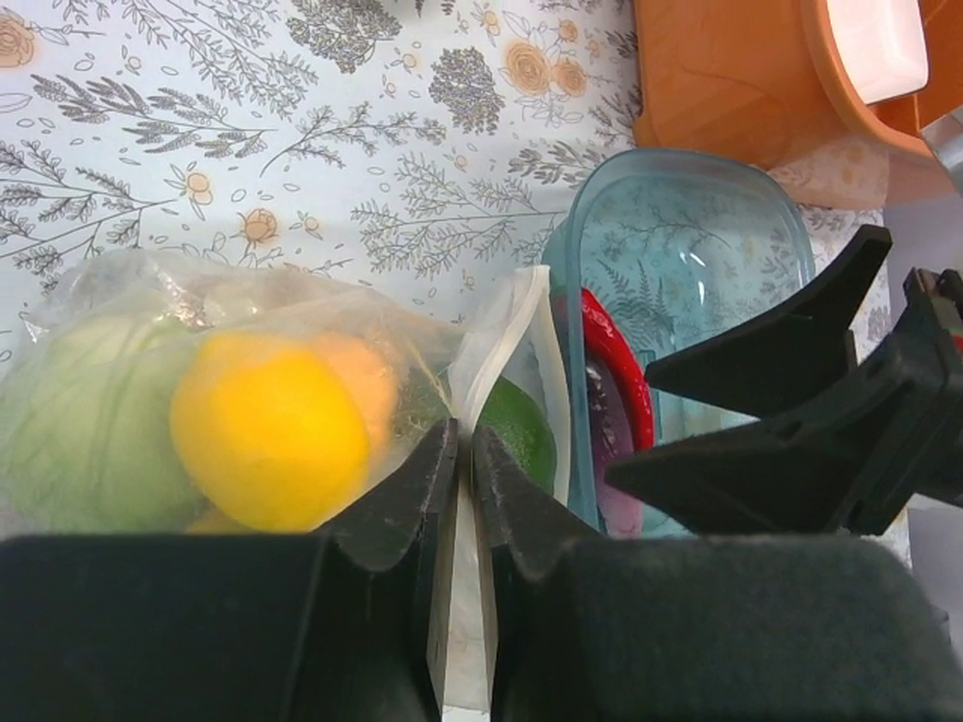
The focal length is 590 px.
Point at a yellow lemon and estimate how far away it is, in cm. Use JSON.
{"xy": [268, 435], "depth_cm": 21.9}
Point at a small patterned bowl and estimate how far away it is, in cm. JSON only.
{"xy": [686, 241], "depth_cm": 51.1}
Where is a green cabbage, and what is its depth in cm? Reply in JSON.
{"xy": [88, 459], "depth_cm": 24.6}
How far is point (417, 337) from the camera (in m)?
0.34
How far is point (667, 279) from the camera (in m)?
0.50
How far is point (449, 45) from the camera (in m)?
0.40
